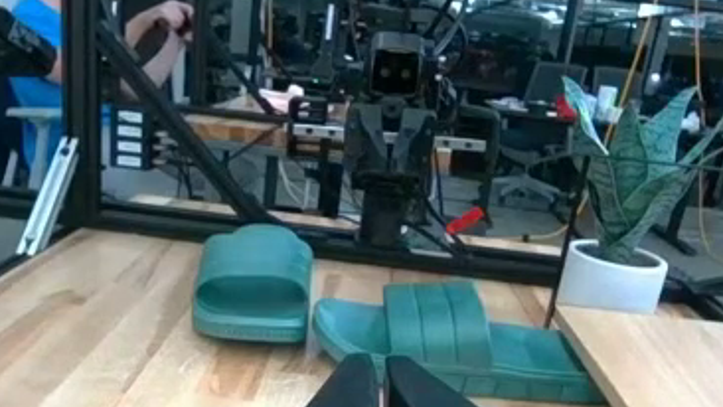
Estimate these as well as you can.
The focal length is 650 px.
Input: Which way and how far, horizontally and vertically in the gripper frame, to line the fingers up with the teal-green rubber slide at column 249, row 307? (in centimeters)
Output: 8.0 cm left, 16.3 cm down
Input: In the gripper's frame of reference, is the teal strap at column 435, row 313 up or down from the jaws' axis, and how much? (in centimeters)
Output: 15.2 cm down
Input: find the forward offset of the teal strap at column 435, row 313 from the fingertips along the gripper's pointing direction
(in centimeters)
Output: 35.9 cm
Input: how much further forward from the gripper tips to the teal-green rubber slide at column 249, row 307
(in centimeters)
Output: 39.5 cm
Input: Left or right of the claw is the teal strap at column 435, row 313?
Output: right
